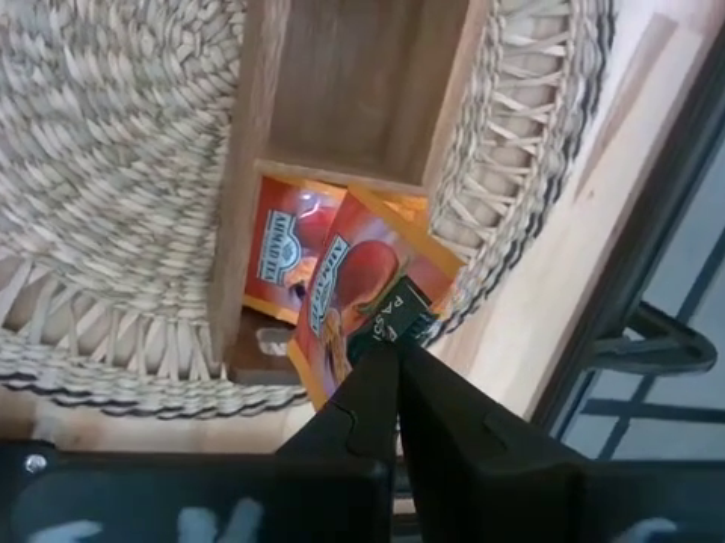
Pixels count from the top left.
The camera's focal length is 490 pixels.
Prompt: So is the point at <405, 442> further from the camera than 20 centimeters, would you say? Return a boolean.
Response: false

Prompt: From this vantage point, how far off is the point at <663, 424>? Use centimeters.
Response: I'd estimate 191.8 centimeters.

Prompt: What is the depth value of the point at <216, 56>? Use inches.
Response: That's 7.9 inches.

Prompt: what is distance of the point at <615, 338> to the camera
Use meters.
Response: I'd say 0.323 meters.

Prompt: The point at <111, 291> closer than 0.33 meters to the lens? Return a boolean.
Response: true

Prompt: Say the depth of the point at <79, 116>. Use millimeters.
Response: I'd say 193 millimeters.

